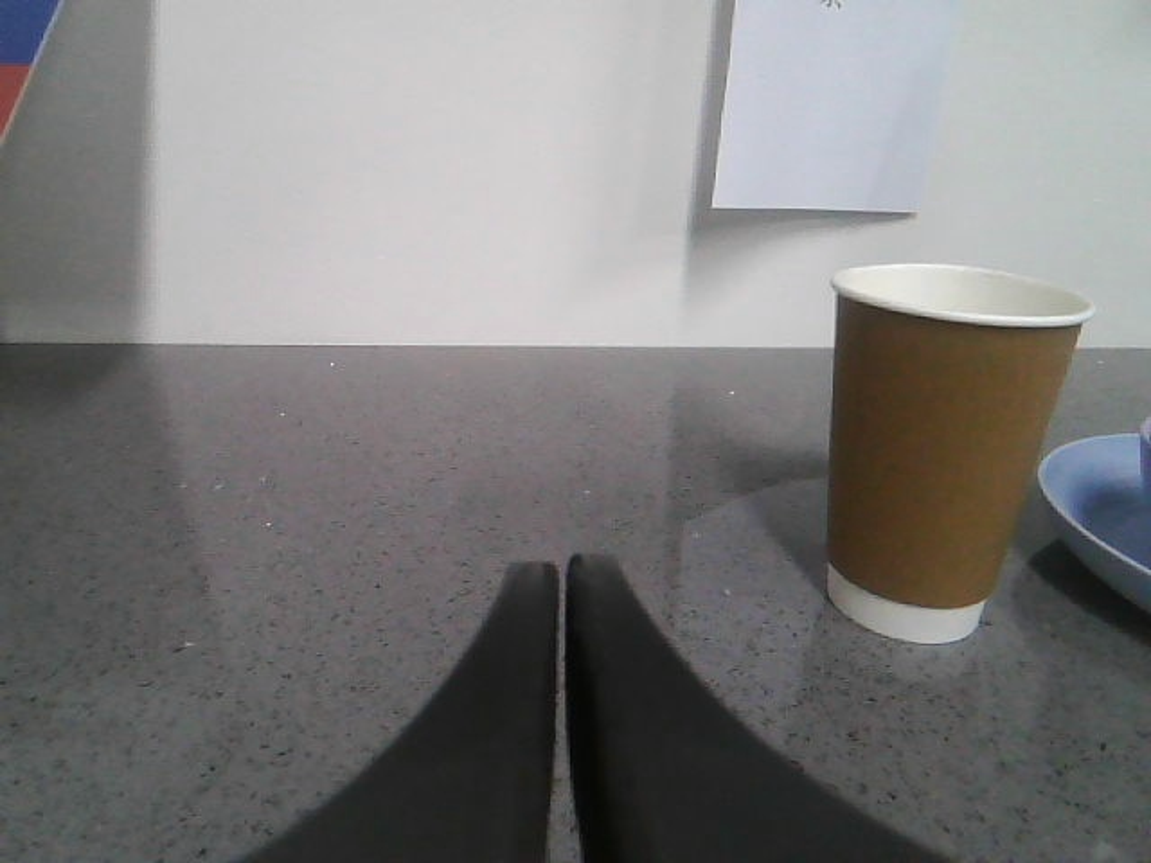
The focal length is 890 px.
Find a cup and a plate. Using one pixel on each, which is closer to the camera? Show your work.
Cup: pixel (954, 355), depth ≈ 29.1 cm
Plate: pixel (1092, 477), depth ≈ 44.7 cm
Comparison: 29.1 < 44.7
Answer: cup
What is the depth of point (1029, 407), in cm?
29.6
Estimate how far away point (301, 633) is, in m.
0.326
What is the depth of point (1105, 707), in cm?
30.6
